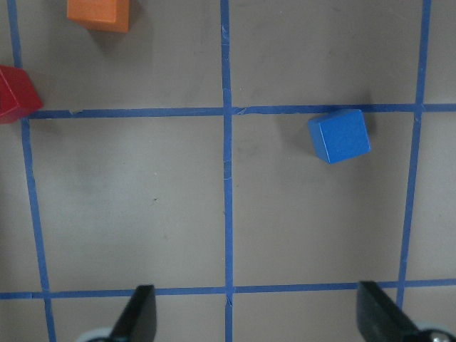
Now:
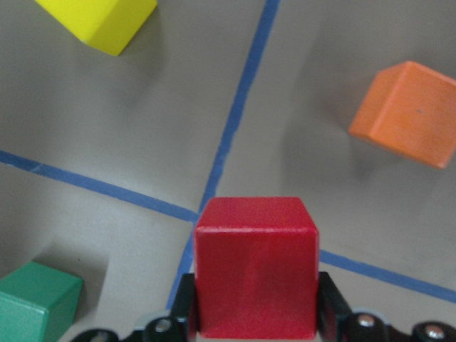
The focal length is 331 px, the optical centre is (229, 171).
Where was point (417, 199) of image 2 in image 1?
[145, 56]
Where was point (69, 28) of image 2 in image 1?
out of view
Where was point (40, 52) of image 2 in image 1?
out of view
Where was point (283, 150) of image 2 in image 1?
[54, 53]
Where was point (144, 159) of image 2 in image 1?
out of view
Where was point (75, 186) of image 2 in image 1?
out of view
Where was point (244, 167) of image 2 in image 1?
[35, 72]
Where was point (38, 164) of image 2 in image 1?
out of view
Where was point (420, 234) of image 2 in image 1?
[157, 78]
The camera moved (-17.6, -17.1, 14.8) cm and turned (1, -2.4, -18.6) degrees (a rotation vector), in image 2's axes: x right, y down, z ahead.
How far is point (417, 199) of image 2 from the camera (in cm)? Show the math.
Same point in image 1: (145, 56)
Lens distortion: small
With the camera's turn undone = (145, 56) rotated by (-1, 2.4, 18.6) degrees = (199, 45)
Parallax in x = 199 - 417 = -218 px
Pixels from centre = 199 - 229 = -30 px
Depth = (focal length · move right - pixels from centre · move ahead) / parallax = (331 · (-17.6) - (-30) · 14.8) / (-218) = (-5825.6 - (-444)) / (-218) = -5381.6 / (-218) = 24.7 cm
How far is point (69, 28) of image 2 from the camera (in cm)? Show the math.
Same point in image 1: out of view, so can't triangulate
Depth by eye ≈ 19.6 cm
